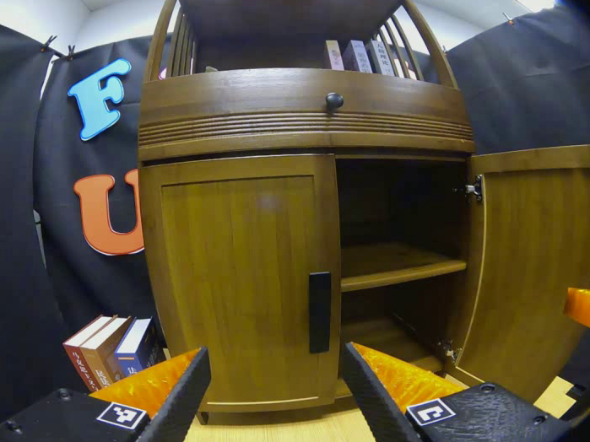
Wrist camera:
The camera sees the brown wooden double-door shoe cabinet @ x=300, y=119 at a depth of 36.5 centimeters.
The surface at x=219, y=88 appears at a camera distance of 34.3 centimeters.
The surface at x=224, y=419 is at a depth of 46.0 centimeters.
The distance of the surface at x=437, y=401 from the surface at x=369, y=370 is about 4.6 centimeters.
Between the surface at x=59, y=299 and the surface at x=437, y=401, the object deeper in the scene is the surface at x=59, y=299.
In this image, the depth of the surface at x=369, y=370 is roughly 10.9 centimeters.
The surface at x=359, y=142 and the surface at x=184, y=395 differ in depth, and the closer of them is the surface at x=184, y=395.
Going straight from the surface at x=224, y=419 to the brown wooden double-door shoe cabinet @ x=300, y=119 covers 72.8 centimeters.
